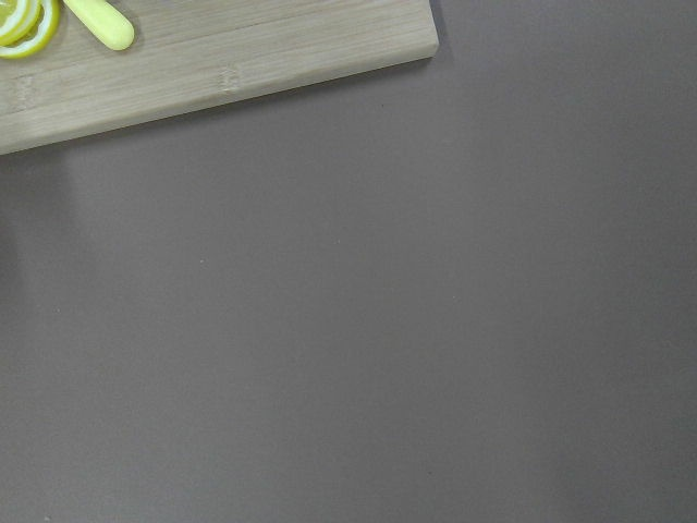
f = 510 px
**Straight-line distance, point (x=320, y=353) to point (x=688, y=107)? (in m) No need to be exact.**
0.32 m

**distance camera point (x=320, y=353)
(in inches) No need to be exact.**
14 in

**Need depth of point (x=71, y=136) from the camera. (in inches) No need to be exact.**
14 in

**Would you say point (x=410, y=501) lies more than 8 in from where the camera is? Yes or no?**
yes

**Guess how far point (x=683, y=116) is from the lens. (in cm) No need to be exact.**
36 cm

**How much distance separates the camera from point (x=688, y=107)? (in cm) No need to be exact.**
36 cm

